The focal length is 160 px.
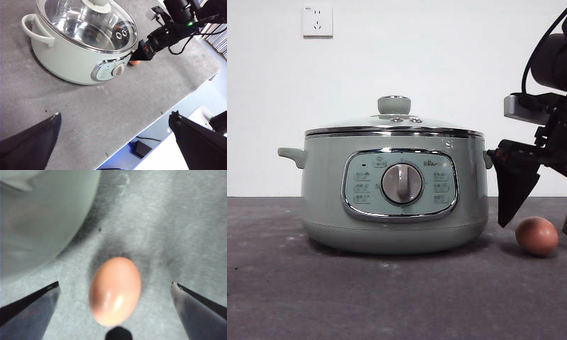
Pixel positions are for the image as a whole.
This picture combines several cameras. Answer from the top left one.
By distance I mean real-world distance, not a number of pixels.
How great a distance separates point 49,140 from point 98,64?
24.7 cm

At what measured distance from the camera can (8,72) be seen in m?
0.365

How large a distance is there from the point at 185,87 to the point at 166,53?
178 mm

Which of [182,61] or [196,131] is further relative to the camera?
[182,61]

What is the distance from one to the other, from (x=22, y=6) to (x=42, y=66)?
0.776 feet

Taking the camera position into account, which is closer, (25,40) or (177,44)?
(25,40)

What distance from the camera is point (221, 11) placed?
0.342 metres

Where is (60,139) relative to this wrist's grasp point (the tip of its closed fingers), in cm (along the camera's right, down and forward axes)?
(-11.2, 8.3, 19.3)

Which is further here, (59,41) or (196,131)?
(59,41)

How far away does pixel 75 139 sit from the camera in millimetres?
336

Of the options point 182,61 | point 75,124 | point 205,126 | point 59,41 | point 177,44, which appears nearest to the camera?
point 59,41

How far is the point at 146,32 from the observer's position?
72.7 cm

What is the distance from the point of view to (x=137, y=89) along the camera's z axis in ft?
1.636

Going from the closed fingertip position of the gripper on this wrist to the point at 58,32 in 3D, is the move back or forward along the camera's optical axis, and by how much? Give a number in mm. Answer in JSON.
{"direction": "forward", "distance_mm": 168}

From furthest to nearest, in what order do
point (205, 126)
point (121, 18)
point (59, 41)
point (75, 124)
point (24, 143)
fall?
1. point (205, 126)
2. point (121, 18)
3. point (75, 124)
4. point (59, 41)
5. point (24, 143)

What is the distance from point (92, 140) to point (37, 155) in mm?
264

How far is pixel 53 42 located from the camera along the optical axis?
0.315 meters

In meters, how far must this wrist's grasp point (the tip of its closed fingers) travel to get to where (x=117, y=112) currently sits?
0.288

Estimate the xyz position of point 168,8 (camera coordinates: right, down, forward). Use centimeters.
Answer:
(12.6, -18.5, 38.9)

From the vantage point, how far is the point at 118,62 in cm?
37.3

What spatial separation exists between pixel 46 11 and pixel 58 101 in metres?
0.192

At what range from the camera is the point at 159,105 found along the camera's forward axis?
0.497 meters

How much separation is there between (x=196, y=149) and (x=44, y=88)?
0.355 m

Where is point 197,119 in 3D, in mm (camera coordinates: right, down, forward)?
(258, 110, 515)

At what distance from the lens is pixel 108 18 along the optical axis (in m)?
0.463

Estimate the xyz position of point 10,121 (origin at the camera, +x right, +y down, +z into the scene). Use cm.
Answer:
(-20.3, 7.0, 31.0)

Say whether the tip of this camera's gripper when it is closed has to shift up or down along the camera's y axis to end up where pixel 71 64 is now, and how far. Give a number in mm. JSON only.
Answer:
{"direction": "up", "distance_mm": 71}
